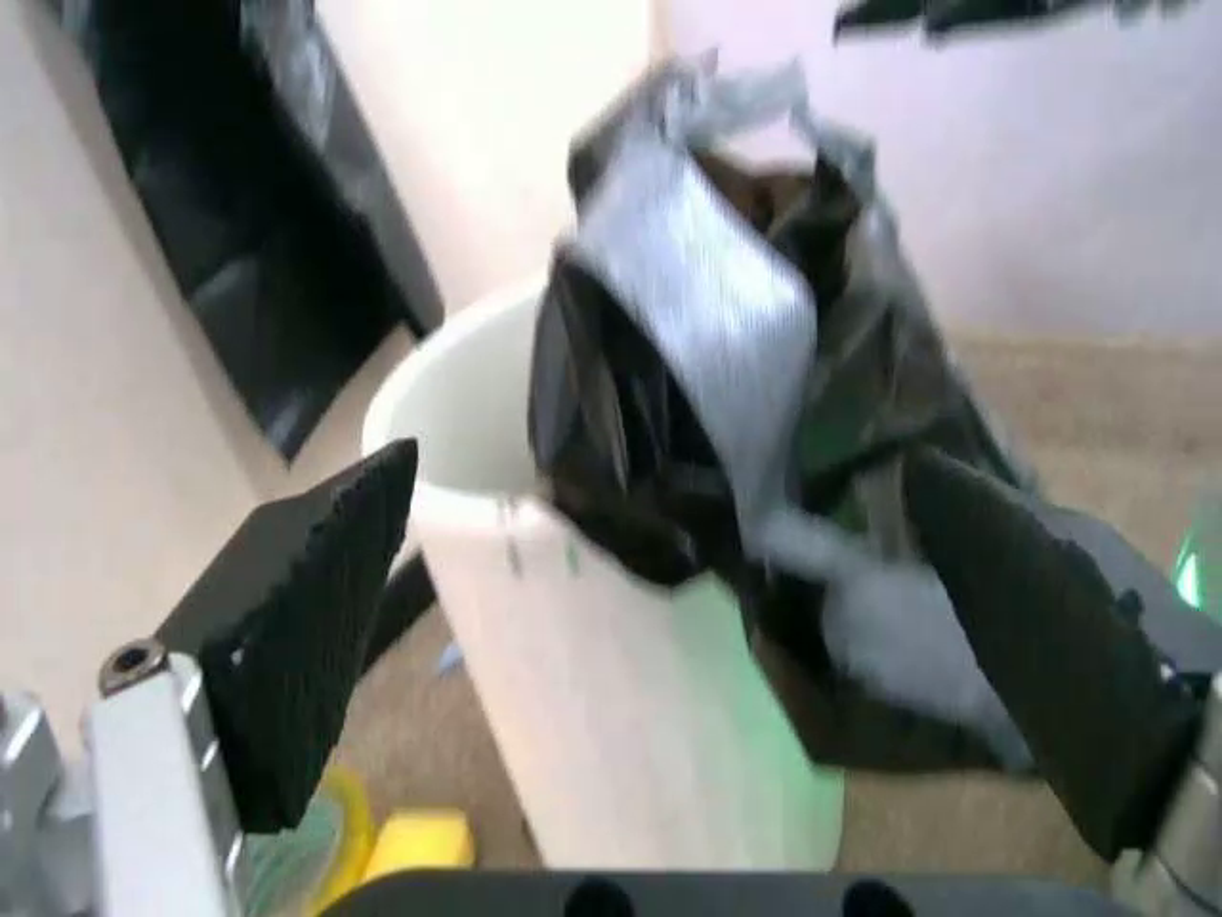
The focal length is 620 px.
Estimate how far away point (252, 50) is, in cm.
42.2
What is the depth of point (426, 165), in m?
0.598
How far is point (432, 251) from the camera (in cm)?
61.0
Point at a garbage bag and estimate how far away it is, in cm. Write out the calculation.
Position in the image: (281, 230)
Endpoints: (157, 235), (370, 139)
Span in the image = √((370 − 157)² + (235 − 139)²) = 234 px
Actual span ≈ 16.3 cm
Depth = focal length × actual span / span in the image = 620 × 16.3 / 234 = 43.2 cm
